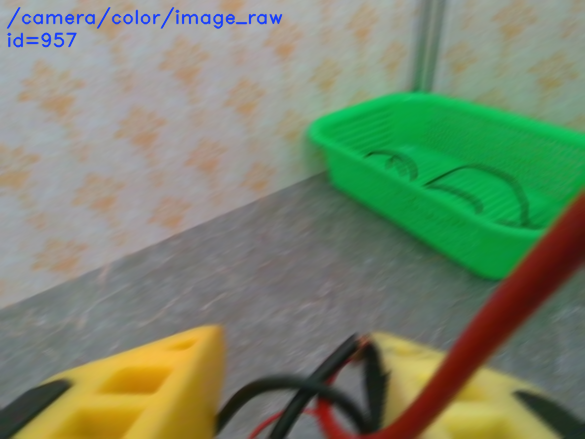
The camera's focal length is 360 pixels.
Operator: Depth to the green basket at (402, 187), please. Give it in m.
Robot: 0.414
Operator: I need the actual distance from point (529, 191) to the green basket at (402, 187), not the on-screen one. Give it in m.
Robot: 0.246
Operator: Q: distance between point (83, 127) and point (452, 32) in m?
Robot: 0.569
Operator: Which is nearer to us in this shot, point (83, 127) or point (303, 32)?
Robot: point (83, 127)
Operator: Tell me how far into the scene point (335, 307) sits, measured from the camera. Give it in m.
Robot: 0.392
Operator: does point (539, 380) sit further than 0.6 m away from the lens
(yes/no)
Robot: No
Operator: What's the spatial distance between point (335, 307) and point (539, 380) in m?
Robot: 0.193
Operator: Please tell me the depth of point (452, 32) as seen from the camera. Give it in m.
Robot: 0.585
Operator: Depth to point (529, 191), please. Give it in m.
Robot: 0.521
